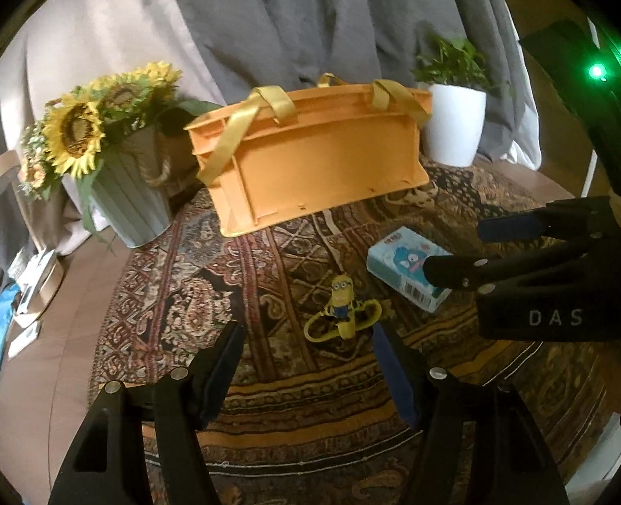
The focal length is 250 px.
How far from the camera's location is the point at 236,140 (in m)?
0.205

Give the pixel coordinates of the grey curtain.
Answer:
[291, 29]

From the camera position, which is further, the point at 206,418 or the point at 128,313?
the point at 128,313

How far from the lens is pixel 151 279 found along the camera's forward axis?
0.252 meters

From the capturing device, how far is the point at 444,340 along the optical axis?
0.507 feet

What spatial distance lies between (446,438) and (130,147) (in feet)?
1.220

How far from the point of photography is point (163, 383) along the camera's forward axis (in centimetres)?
6.4

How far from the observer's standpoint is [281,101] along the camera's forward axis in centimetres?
19.6

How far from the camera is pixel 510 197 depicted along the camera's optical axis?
11.46 inches

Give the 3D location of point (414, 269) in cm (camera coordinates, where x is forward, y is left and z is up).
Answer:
(17.6, -7.9, -1.3)

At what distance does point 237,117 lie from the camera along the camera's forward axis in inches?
7.55

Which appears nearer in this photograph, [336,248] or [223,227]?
[336,248]

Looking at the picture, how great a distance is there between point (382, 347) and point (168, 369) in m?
0.169

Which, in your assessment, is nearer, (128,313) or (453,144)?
(128,313)

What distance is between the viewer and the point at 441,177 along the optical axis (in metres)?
0.351

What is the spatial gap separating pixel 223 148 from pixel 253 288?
135 mm

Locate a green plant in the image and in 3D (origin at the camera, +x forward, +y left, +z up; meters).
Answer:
(453, 121), at (0.330, -0.246, 0.227)

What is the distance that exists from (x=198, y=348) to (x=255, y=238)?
139mm

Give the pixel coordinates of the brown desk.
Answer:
(62, 310)

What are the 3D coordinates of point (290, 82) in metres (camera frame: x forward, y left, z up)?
(0.377, 0.035, 0.315)
